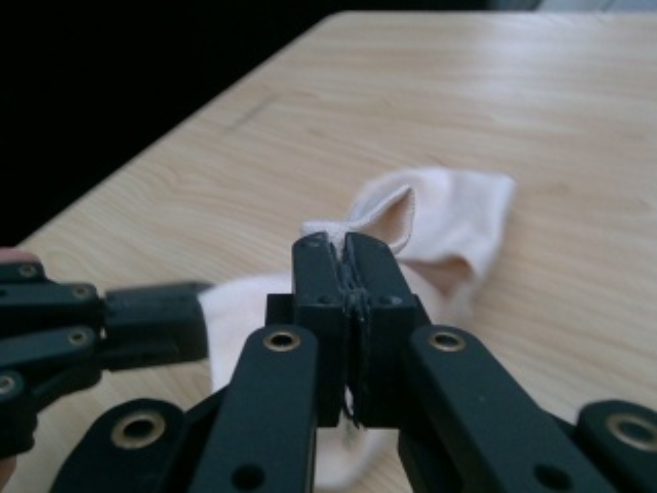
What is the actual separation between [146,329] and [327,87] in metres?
0.381

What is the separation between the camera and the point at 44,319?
132mm

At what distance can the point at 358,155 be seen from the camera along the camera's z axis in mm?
363

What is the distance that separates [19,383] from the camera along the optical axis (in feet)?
0.301

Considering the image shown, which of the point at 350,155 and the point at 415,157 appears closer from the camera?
the point at 415,157

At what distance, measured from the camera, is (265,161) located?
0.390m

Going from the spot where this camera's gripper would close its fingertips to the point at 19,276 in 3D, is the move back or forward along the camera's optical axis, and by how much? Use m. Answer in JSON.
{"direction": "forward", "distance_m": 0.033}

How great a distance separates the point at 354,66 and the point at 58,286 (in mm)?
406

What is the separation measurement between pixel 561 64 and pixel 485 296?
25.2 cm

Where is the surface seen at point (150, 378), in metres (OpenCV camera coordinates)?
(-0.104, 0.077, 0.255)

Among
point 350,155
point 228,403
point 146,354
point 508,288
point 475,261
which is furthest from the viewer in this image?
point 350,155

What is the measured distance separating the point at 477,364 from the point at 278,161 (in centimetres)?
33.7

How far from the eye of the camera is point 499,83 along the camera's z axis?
1.263 feet

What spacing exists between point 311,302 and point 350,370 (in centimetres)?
1.7

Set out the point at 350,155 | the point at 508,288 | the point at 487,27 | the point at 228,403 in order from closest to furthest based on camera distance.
the point at 228,403
the point at 508,288
the point at 350,155
the point at 487,27

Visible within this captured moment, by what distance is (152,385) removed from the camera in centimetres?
25.1

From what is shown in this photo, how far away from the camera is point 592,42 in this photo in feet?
1.300

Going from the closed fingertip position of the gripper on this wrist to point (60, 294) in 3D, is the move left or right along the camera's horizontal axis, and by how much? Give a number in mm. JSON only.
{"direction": "left", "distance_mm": 88}

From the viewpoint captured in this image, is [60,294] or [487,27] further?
[487,27]

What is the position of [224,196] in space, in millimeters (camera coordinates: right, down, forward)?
(-87, -42, 367)

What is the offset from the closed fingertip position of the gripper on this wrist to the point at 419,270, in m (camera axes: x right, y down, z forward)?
(0.048, 0.007, 0.137)

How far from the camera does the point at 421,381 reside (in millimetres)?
68

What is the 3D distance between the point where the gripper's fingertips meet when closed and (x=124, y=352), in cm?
7.0

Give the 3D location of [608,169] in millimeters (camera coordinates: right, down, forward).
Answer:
(174, -48, 287)

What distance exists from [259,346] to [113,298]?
9.2 centimetres

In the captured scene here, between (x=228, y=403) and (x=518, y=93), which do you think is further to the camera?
(x=518, y=93)

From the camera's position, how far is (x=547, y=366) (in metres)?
0.210
